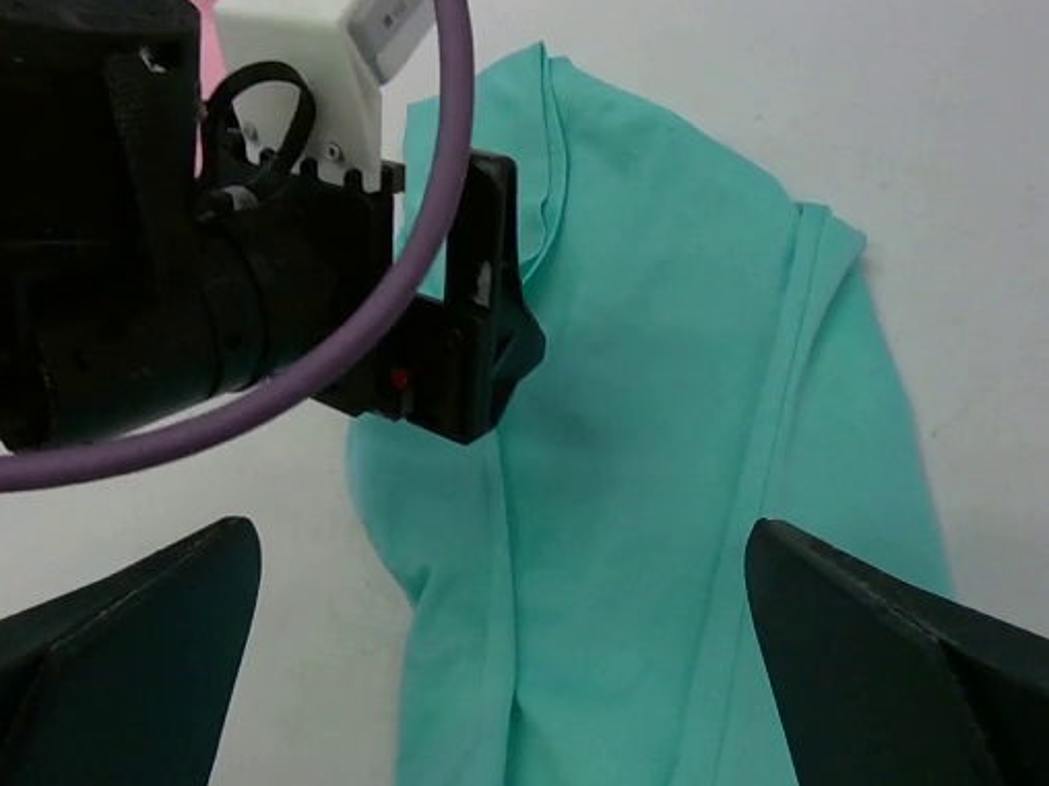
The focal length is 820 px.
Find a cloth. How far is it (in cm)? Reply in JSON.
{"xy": [672, 446], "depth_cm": 39.7}
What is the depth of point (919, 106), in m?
0.435
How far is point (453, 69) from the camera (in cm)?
17.5
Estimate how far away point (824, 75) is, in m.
0.461
